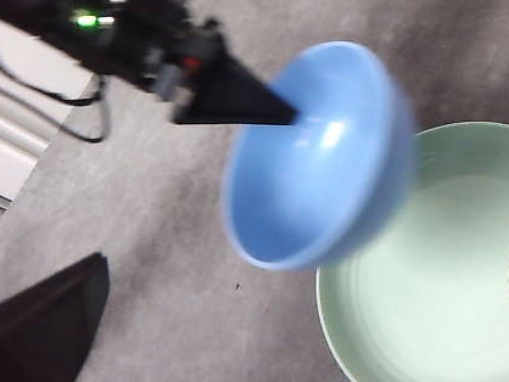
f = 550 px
(1) How far are the gripper fingertips from the green plate near (x=423, y=326)? No need to be exact.
Solution: About 27 centimeters.
(2) How far in front of the tool tip does the blue bowl near (x=314, y=186) sit along the gripper's axis, ignoring sideways offset? No need to be exact.
Solution: About 23 centimeters.
